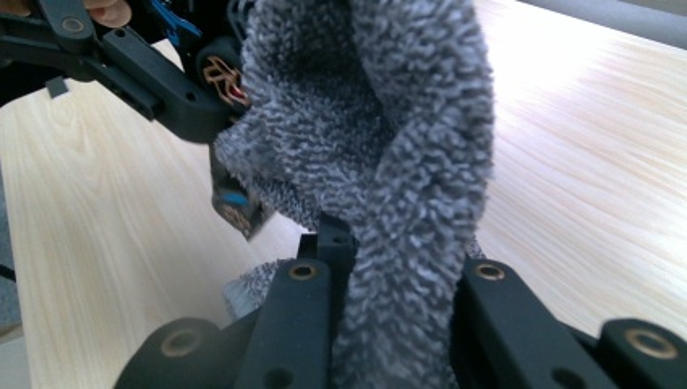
Give me the direct distance from the spot at pixel x=193, y=294 to the grey terry cloth near x=381, y=122. (Unit: cm)
=> about 20.2 cm
What's the range from the camera to the grey terry cloth near x=381, y=122? (Unit: cm)
=> about 9.0 cm
Along the viewing direction, how far away is the spot at pixel x=619, y=247? (Unit: cm)
=> about 22.5 cm
Depth to the spot at pixel x=85, y=255, please. (Unit: cm)
=> about 26.7 cm
Compute the depth of the spot at pixel x=73, y=185 in camera coordinates. (Unit: cm)
=> about 31.9 cm
what is distance between the spot at pixel x=85, y=255 and the spot at pixel x=669, y=300
(Unit: cm)
=> about 39.2 cm
Work out how far the spot at pixel x=193, y=294 is from the camera's viewpoint. (Unit: cm)
=> about 23.7 cm
From the viewpoint of this shot, is the spot at pixel x=120, y=312 under 10 cm away?
=> no
